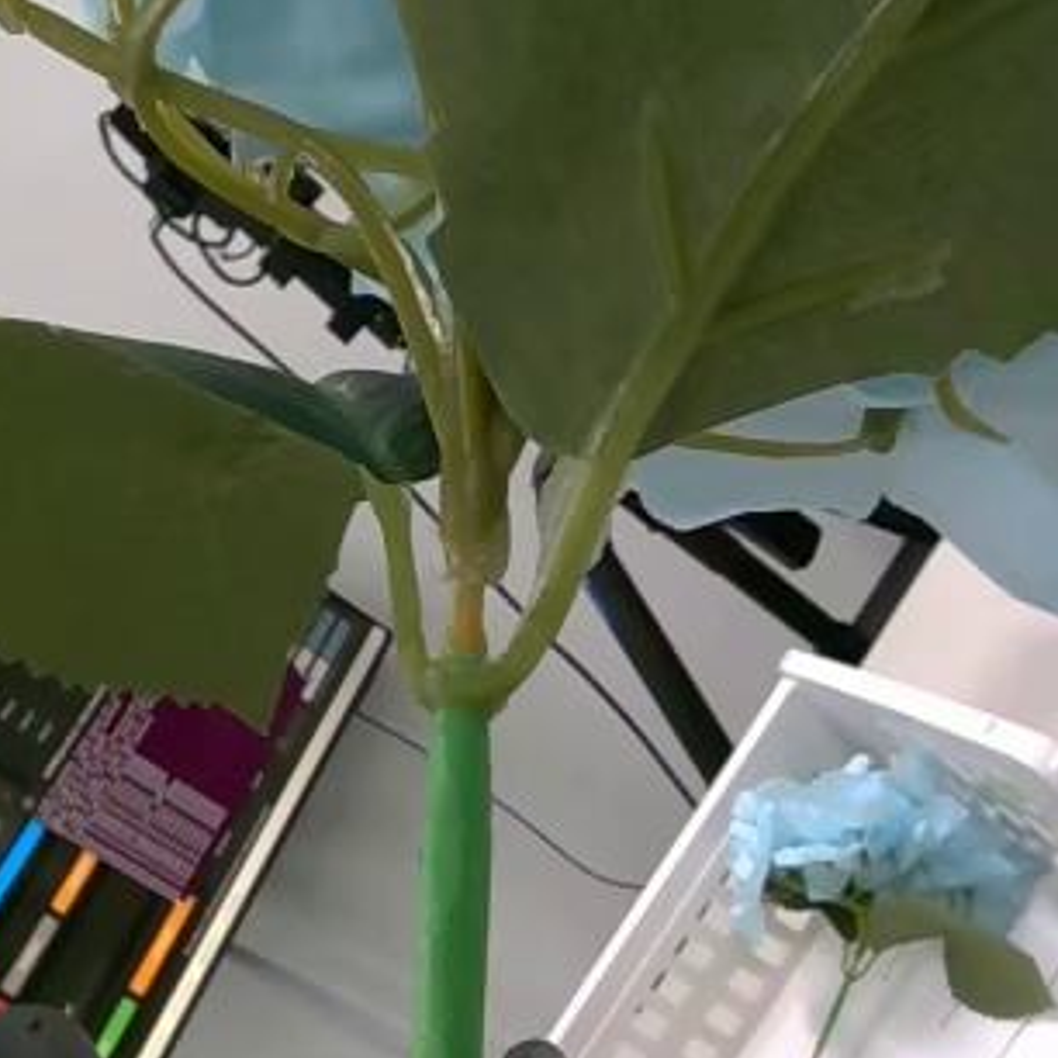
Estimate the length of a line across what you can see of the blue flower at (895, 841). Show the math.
Physical size ≈ 15.1 cm
Endpoints: (731, 841), (1032, 841)
Size in the image = 1032 − 731 = 301 px
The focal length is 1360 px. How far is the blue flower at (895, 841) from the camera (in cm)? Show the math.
Distance from the camera = focal length × physical size / size in the image = 1360 × 15.1 / 301 = 68.2 cm
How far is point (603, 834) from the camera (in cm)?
233.4
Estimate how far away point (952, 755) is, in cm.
65.6
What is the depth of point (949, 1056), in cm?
66.8
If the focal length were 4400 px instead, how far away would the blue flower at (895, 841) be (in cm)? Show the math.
Distance from the camera = focal length × physical size / size in the image = 4400 × 15.1 / 301 = 220.7 cm
